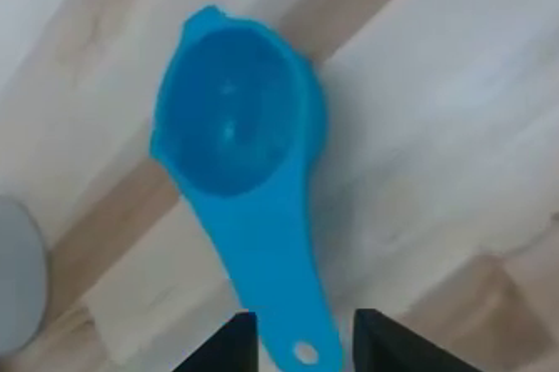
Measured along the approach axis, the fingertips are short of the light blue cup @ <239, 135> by 5in.
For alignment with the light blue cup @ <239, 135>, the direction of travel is left.
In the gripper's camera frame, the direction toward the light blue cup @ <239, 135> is up.
